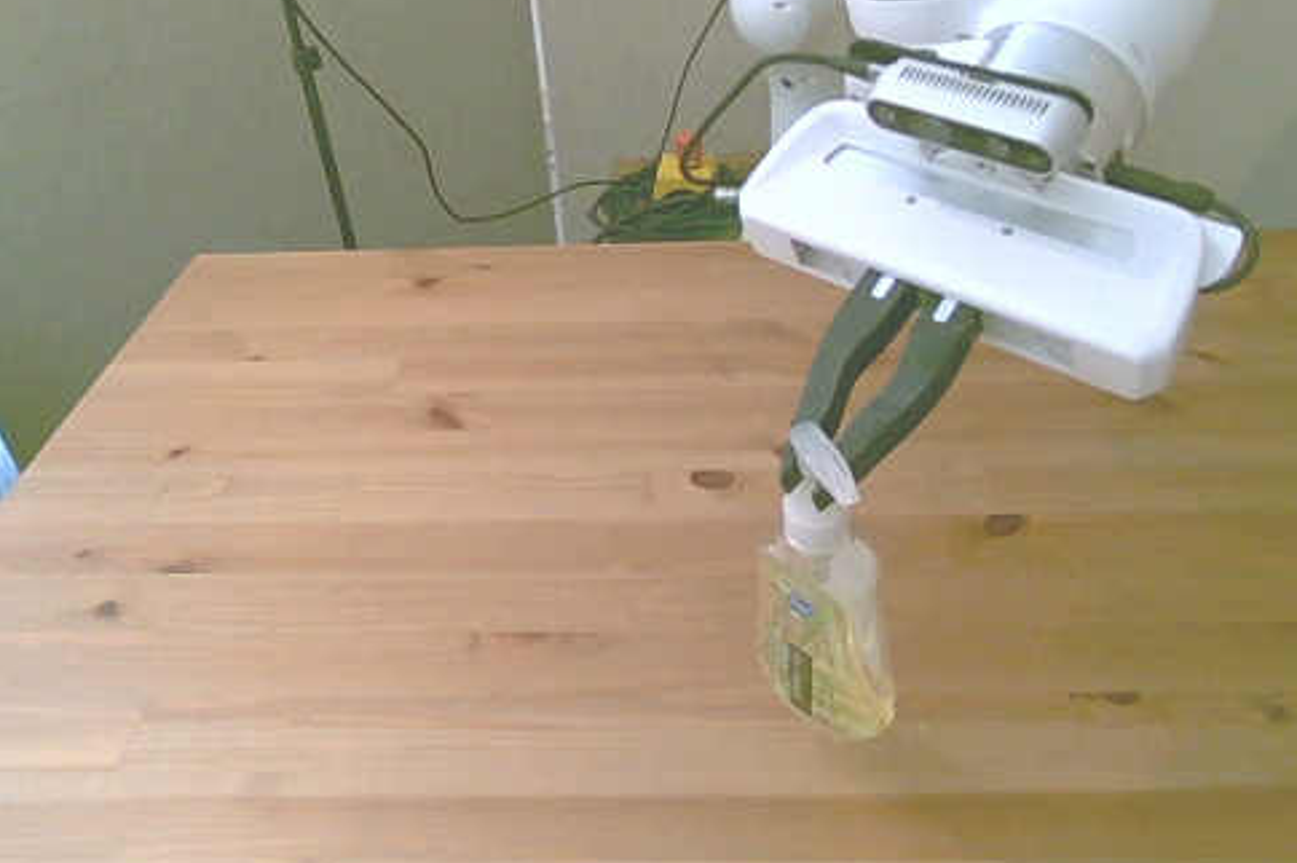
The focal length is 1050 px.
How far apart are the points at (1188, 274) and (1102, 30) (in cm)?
11.8
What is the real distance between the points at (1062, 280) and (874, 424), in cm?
9.3
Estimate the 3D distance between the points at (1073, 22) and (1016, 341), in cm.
13.9
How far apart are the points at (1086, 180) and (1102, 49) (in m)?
0.059
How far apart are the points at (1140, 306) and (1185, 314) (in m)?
0.016
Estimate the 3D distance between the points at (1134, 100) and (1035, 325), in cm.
11.7
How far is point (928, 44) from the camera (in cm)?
51.8
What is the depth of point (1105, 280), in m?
0.406
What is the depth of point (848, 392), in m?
0.433
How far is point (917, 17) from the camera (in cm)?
50.3
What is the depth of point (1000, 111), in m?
0.441
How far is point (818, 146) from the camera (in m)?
0.490
